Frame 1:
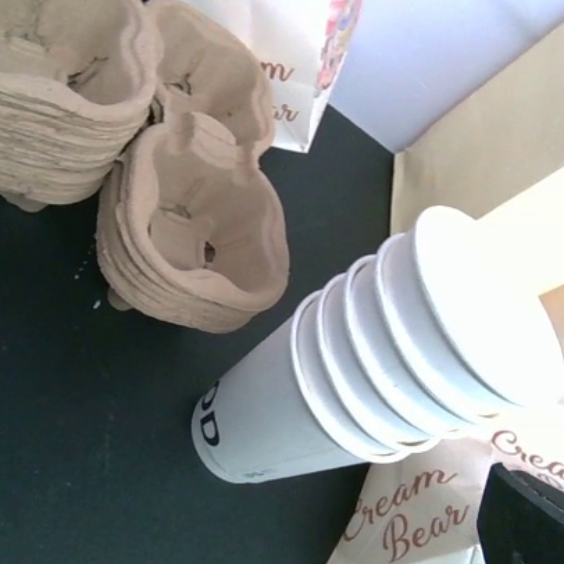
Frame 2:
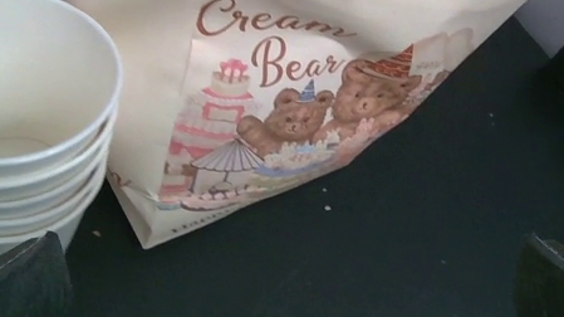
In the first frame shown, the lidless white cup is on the right.
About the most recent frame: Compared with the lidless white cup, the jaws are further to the right in the image.
